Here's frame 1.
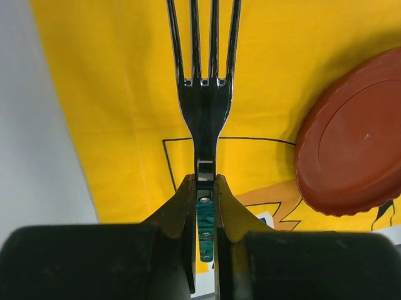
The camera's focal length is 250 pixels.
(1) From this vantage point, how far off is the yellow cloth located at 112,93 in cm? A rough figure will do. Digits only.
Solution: 16
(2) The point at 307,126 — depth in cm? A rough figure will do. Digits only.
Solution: 20
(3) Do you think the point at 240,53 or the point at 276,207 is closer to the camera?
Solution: point at 240,53
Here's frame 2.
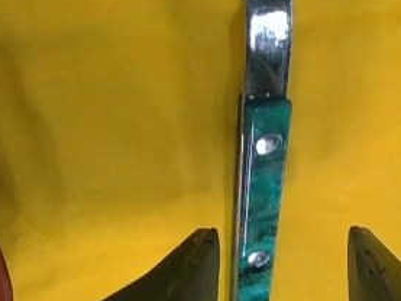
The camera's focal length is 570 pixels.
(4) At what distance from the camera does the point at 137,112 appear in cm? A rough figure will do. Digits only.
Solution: 14
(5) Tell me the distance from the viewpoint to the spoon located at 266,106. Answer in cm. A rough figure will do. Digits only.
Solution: 14
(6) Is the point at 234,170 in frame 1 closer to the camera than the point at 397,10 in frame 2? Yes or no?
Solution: no
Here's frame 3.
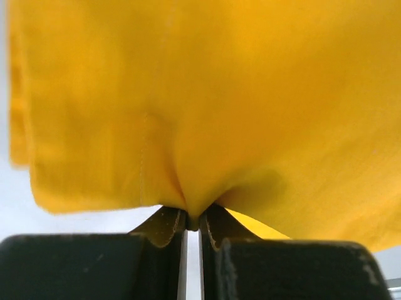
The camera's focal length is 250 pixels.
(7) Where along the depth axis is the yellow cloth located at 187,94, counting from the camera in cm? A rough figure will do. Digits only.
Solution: 11
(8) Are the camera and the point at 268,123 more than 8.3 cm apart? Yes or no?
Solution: yes
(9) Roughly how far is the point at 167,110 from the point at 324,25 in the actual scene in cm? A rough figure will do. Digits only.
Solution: 7
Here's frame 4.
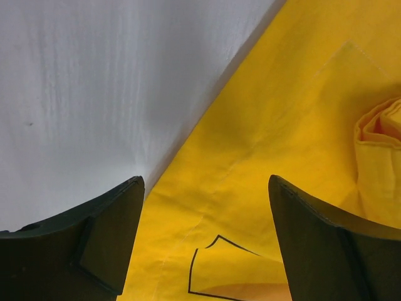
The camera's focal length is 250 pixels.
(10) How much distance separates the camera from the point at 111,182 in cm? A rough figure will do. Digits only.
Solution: 16
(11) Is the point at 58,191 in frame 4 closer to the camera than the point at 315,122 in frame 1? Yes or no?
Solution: yes
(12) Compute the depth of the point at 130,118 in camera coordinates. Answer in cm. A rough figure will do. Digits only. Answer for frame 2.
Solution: 14
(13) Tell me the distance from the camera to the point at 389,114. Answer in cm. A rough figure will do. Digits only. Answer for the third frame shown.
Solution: 12
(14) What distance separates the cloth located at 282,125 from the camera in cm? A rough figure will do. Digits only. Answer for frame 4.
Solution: 16
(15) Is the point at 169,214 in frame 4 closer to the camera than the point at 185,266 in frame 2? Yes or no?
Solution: no
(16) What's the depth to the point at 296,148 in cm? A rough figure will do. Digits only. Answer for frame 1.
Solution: 21
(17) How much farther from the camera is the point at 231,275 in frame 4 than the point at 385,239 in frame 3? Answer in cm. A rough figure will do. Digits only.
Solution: 8
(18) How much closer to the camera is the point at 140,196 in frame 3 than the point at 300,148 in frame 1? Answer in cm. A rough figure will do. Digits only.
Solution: 8
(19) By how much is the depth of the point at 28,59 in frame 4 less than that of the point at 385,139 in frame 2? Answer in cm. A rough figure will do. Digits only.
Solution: 5
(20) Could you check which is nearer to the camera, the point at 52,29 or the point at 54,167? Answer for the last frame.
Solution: point at 52,29
